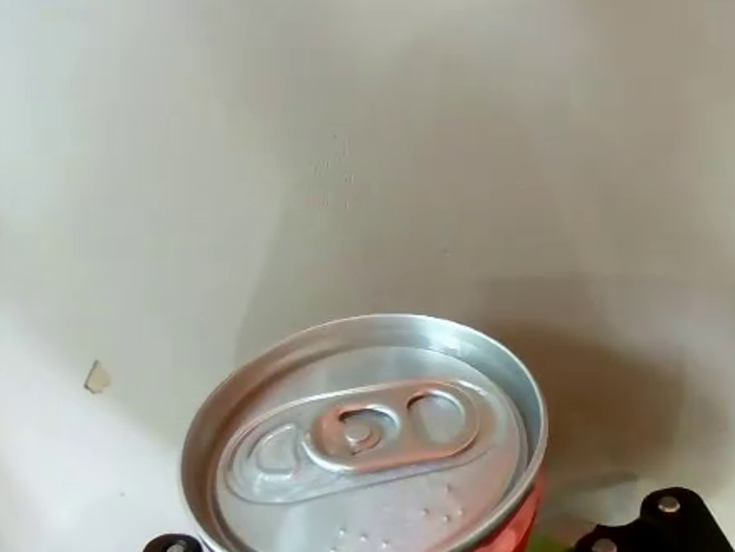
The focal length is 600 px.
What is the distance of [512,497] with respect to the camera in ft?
0.277

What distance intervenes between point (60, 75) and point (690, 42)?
0.409 ft

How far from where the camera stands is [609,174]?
0.100 m

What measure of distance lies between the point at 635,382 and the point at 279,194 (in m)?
0.082

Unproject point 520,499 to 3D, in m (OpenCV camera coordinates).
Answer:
(0.023, 0.034, 0.085)

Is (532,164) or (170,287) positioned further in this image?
(170,287)

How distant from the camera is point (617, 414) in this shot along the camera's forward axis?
119 mm

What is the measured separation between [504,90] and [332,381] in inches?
2.31

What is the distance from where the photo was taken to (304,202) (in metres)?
0.116

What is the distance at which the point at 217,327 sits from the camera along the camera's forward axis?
0.133m

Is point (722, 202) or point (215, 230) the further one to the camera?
point (215, 230)

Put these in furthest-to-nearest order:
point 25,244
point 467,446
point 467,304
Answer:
point 25,244 → point 467,304 → point 467,446

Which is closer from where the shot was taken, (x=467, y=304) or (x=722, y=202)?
(x=722, y=202)

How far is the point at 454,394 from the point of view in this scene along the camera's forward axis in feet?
0.318

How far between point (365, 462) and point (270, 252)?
49mm

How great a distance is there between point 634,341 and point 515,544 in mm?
48

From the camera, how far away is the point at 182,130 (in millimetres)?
115

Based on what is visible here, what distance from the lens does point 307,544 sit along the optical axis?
0.286 ft

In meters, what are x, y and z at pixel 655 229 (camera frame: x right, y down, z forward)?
(0.053, -0.009, 0.102)

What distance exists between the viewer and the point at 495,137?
102 mm

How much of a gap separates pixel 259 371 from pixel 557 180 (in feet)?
0.209

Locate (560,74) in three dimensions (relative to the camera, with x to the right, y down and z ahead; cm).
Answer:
(3.2, -3.5, 9.5)

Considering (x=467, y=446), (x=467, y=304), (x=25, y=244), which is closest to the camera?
(x=467, y=446)
